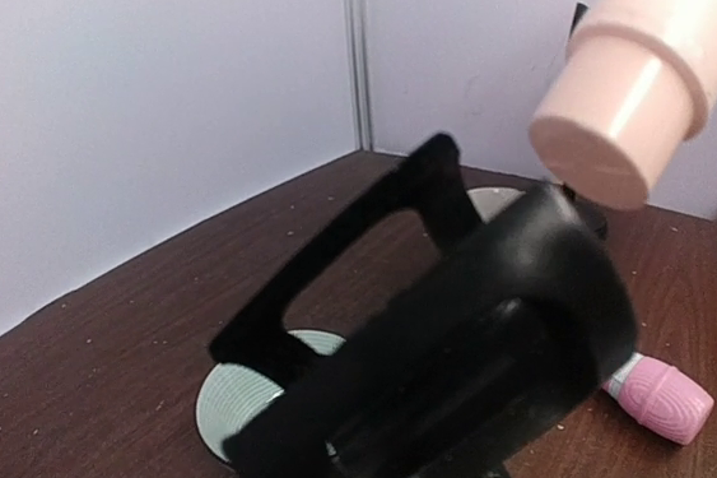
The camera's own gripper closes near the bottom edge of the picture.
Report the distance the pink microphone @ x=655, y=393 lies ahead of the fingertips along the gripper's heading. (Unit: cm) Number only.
11.5
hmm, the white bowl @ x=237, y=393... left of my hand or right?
left
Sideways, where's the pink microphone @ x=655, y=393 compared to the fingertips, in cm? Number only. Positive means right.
15.2
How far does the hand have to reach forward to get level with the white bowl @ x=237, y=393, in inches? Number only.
4.9
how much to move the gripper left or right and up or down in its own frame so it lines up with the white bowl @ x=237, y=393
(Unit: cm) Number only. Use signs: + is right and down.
[-11.4, 9.6]
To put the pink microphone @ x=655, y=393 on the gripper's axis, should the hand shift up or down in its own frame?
down
